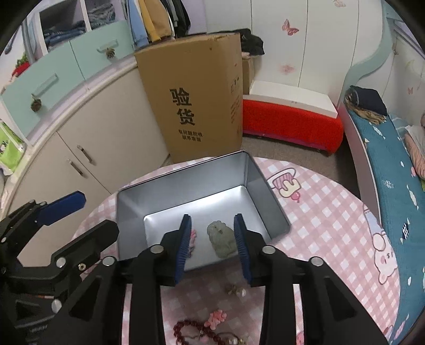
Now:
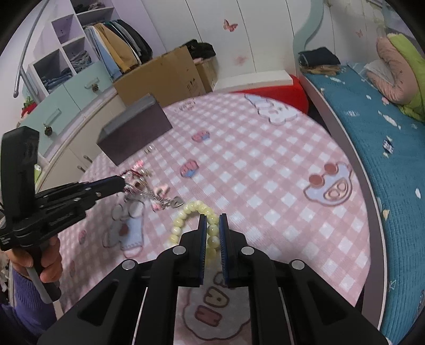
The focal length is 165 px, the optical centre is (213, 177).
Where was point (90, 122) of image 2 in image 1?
[93, 100]
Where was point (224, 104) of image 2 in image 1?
[345, 219]
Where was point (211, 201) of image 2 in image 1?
out of view
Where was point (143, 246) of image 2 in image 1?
out of view
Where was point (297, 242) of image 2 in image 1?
out of view
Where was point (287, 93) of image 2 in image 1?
[327, 126]
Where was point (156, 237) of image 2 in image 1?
out of view
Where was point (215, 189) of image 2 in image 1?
out of view
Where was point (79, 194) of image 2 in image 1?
moved
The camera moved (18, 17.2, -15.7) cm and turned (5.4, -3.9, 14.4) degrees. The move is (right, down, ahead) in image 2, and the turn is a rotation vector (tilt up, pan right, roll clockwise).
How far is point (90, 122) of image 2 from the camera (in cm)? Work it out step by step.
Same point in image 1: (93, 100)
Lens distortion: too large to triangulate
Depth by eye ≈ 70.6 cm
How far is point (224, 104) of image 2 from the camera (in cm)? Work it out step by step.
Same point in image 1: (345, 219)
Lens distortion: too large to triangulate
Depth by eye ≈ 30.6 cm
